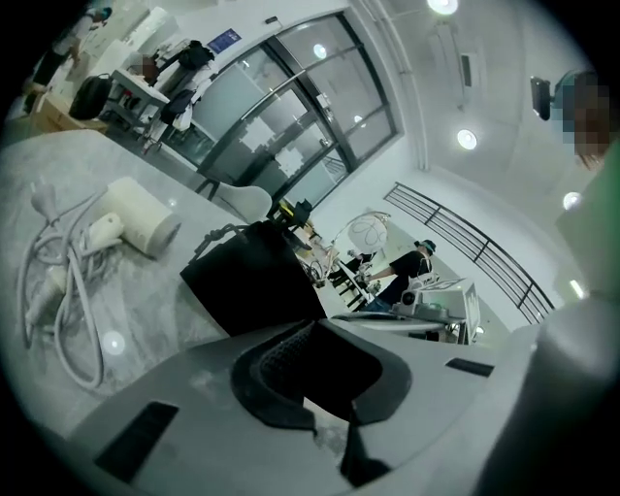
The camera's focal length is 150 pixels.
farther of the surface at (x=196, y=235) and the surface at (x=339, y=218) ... The surface at (x=339, y=218).
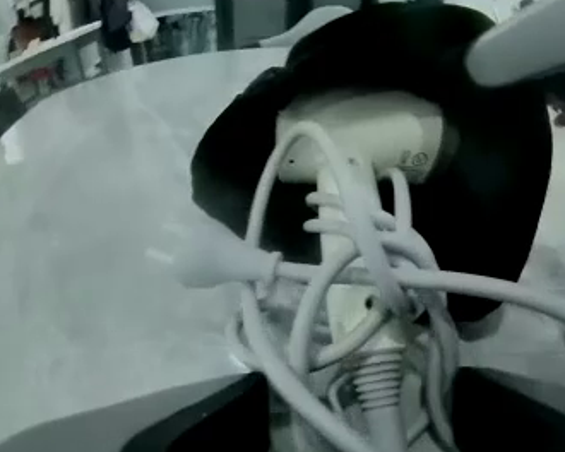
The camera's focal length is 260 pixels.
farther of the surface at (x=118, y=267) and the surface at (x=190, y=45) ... The surface at (x=190, y=45).
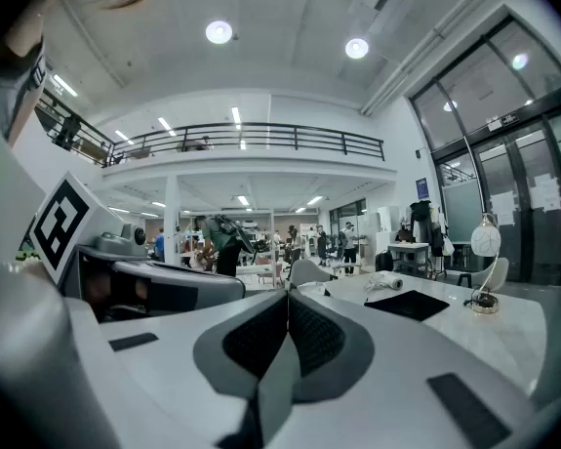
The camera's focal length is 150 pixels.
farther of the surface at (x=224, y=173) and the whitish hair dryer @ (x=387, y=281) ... The surface at (x=224, y=173).
